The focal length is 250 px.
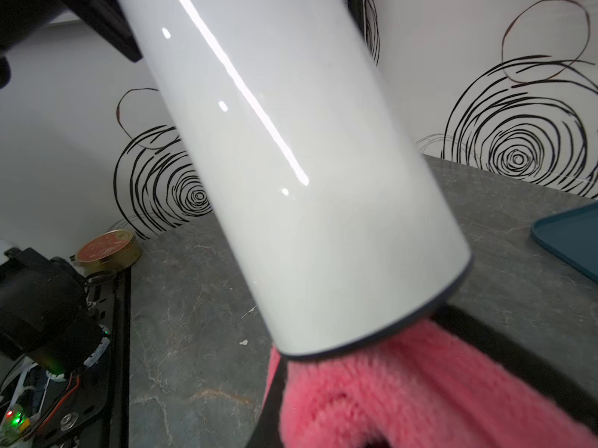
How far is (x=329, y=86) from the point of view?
2.37 inches

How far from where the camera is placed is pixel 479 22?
47.3 centimetres

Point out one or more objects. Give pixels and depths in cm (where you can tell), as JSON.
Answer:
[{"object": "thermos", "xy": [298, 174], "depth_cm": 5.8}, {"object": "round tin", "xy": [107, 252], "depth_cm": 47.8}, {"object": "cloth", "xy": [404, 387]}]

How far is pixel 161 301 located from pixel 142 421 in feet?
0.554

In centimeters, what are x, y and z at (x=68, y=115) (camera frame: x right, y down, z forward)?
(-43.1, -18.9, 48.5)

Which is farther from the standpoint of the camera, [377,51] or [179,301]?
[377,51]

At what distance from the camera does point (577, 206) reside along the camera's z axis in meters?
0.383

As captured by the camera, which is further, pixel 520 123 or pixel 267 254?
pixel 520 123

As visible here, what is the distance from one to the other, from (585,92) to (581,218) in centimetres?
20.1

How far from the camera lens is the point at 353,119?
0.195ft

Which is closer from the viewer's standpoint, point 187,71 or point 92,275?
point 187,71

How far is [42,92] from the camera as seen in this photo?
456 millimetres

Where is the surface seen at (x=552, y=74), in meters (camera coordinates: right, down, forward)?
(0.439, -0.241, 0.413)

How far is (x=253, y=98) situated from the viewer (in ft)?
0.199

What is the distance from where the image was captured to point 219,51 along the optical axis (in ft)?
0.205

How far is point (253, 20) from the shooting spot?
6.1 centimetres

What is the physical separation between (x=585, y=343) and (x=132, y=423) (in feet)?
1.572

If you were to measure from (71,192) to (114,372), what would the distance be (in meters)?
0.387
